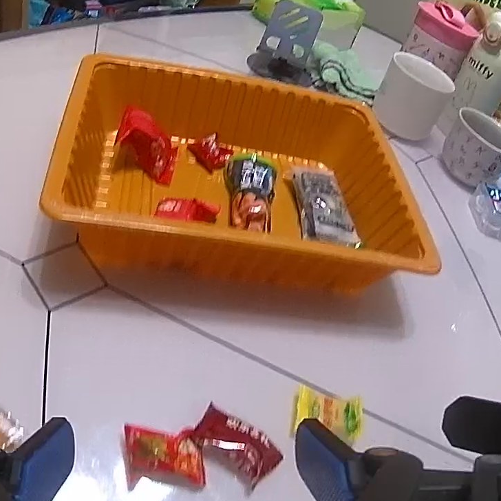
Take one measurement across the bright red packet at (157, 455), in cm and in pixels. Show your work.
True size ≈ 4.2 cm
Opposite edges: (125, 457), (200, 454)
Size in pixels = √((200 − 125)² + (457 − 454)²) = 75 px
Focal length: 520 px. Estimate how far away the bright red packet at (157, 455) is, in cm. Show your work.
Depth = focal length × true size ÷ size in pixels = 520 × 4.2 ÷ 75 = 29.1 cm
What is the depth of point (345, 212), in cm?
41.6
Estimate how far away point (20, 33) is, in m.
0.55
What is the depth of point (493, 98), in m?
0.54
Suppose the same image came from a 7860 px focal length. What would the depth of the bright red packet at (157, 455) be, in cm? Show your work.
Depth = focal length × true size ÷ size in pixels = 7860 × 4.2 ÷ 75 = 440.2 cm
